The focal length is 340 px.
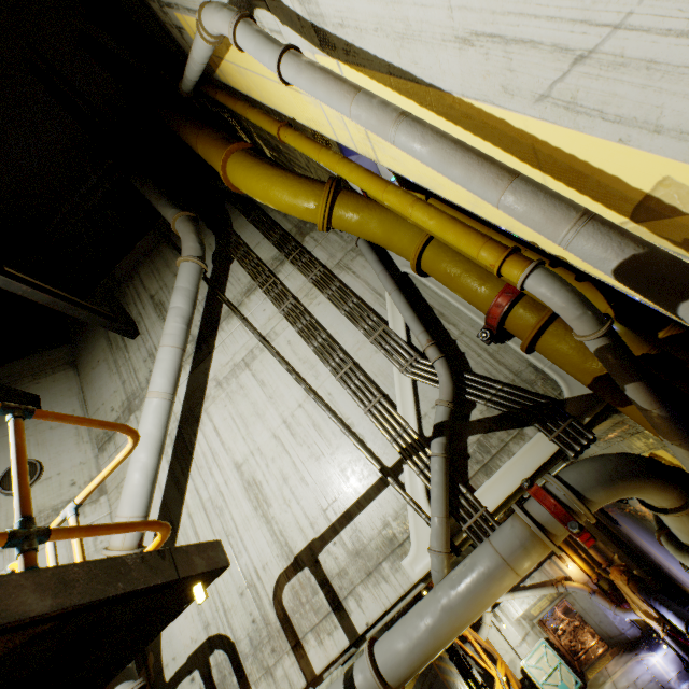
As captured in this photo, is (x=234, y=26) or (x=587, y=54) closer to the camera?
(x=587, y=54)

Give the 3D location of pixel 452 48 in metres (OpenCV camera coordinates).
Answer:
(0.73, -2.01, 2.34)

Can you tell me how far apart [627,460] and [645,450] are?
1700 mm

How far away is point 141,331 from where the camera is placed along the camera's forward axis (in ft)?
31.0

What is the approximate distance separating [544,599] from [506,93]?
23000 mm

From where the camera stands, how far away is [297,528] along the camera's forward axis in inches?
223

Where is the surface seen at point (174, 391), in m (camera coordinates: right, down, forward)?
(-3.27, 0.90, 6.65)

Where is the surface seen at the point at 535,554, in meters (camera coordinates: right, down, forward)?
(2.16, 2.37, 3.89)

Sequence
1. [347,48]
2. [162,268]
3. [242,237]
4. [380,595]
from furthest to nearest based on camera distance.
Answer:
[162,268], [242,237], [380,595], [347,48]

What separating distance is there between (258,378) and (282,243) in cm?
326

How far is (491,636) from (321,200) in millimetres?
22819

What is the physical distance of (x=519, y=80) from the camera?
2137 mm

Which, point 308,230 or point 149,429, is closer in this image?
point 149,429

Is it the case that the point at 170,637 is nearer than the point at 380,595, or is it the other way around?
the point at 380,595

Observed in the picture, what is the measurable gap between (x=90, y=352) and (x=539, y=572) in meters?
22.4

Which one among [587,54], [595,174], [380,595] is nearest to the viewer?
[587,54]

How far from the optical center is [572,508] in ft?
12.7

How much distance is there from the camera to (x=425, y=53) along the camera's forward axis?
2.55 meters

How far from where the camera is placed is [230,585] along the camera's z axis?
579cm

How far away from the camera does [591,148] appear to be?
2.11m

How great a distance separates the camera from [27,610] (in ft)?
5.22

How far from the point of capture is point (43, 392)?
945 centimetres

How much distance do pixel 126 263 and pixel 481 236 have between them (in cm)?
1149
